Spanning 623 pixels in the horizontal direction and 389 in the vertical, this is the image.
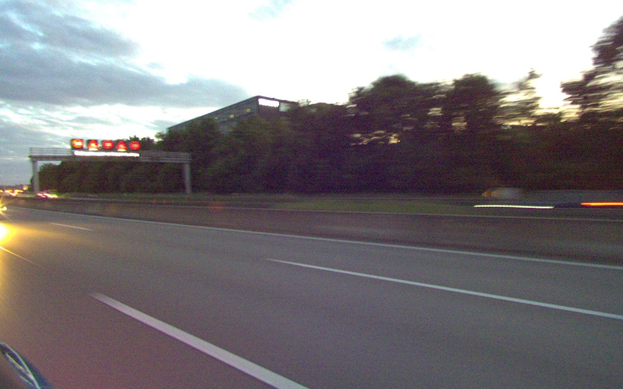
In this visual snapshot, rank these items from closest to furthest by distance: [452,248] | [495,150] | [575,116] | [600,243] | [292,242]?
[600,243]
[452,248]
[292,242]
[495,150]
[575,116]

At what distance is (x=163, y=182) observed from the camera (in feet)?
250

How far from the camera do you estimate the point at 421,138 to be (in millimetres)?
39649

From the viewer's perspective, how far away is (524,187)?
33514 millimetres

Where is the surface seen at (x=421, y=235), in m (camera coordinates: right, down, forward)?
(3.08, 1.11, 10.13)

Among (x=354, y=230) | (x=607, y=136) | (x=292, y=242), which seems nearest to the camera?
(x=292, y=242)

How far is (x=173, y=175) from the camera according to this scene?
7396cm

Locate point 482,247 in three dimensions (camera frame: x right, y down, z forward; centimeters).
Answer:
(427, 129, 900)

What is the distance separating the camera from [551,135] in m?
35.0

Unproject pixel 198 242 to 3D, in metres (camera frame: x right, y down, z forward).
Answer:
(-3.50, 1.45, 11.38)

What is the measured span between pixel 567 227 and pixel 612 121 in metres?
31.2

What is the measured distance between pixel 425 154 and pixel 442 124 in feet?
16.2

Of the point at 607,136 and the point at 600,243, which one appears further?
the point at 607,136

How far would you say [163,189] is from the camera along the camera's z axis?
7406 centimetres

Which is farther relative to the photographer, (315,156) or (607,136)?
(315,156)

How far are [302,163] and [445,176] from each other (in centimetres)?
1929

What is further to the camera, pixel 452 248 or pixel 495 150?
pixel 495 150

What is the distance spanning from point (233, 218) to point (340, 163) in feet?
103

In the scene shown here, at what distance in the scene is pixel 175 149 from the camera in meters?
74.4

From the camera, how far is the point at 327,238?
11.8m

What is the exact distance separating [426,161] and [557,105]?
15086 millimetres

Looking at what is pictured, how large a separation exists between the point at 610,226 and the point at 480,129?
2874 cm

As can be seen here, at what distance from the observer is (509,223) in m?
8.74
